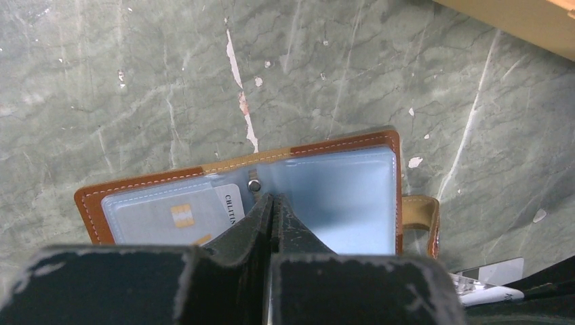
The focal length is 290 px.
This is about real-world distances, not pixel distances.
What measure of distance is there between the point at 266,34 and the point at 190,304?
0.403 ft

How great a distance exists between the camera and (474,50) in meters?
0.150

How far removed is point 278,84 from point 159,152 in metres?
0.065

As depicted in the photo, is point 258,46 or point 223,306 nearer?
point 223,306

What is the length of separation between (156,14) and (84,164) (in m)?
0.075

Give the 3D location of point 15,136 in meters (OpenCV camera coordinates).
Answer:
(-0.116, -0.012, 0.125)

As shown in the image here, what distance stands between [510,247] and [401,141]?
12.0cm

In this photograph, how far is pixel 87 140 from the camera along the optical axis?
0.130 meters

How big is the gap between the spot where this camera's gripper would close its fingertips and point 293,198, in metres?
0.010

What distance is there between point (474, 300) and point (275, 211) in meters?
0.114

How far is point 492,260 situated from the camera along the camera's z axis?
0.197 meters

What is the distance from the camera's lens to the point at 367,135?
0.497 feet

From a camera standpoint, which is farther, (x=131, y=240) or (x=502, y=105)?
(x=502, y=105)

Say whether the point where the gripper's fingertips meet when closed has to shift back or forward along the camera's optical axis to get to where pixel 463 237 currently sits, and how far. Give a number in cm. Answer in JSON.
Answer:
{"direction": "forward", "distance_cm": 3.7}

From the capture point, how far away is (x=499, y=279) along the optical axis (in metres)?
0.203

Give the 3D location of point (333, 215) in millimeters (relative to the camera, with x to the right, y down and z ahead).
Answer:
(25, 28, 157)

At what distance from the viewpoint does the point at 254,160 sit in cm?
14.5

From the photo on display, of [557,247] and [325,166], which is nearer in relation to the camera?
[325,166]

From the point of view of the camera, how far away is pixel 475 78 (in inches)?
6.09

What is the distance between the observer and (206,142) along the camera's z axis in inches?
5.50

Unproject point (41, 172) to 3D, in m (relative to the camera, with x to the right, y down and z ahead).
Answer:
(-0.111, 0.004, 0.131)

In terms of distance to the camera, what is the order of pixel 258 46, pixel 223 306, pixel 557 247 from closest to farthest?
1. pixel 223 306
2. pixel 258 46
3. pixel 557 247

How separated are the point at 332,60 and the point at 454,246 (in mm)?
142

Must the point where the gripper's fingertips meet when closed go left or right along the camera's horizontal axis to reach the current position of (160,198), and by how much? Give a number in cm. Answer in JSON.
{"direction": "left", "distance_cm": 5.4}

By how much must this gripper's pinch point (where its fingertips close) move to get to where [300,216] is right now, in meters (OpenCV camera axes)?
(0.013, 0.010, 0.007)

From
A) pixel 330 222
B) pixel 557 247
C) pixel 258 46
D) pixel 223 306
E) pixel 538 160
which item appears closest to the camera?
pixel 223 306

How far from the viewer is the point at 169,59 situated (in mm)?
126
